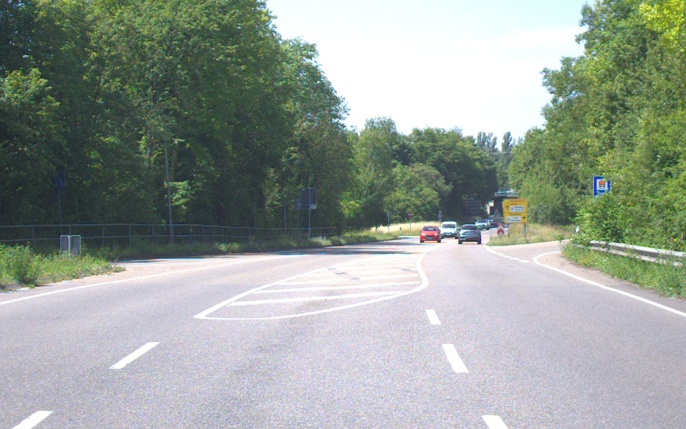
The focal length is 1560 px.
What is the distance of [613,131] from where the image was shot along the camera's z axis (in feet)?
200

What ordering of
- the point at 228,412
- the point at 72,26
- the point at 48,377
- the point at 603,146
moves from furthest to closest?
the point at 603,146
the point at 72,26
the point at 48,377
the point at 228,412

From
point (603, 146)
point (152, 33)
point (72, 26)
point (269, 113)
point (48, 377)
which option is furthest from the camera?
point (269, 113)

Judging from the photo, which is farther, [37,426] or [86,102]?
[86,102]

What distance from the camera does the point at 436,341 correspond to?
17.5 m

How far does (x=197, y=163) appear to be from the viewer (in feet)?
260

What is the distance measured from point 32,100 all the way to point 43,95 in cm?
45

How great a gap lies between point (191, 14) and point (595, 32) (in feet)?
56.9

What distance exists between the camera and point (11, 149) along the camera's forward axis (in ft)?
173

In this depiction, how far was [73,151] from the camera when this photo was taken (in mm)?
66686

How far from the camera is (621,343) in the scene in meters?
17.4

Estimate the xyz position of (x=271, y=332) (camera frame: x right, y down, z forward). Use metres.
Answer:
(-0.86, 1.40, 18.65)

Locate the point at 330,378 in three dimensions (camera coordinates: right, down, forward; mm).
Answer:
(-108, 1440, 13726)

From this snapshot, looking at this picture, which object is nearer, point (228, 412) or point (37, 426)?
point (37, 426)

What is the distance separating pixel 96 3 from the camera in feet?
196

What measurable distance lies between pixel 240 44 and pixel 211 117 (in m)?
3.46

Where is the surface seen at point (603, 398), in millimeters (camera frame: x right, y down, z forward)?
(2074, 1450, 12356)

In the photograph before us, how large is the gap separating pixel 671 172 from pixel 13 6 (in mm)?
29652

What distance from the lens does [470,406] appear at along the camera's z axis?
1173cm

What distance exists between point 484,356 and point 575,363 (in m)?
0.95

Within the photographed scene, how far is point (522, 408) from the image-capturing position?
11687 millimetres

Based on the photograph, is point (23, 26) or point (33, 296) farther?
point (23, 26)

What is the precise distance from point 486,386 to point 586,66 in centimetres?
4793
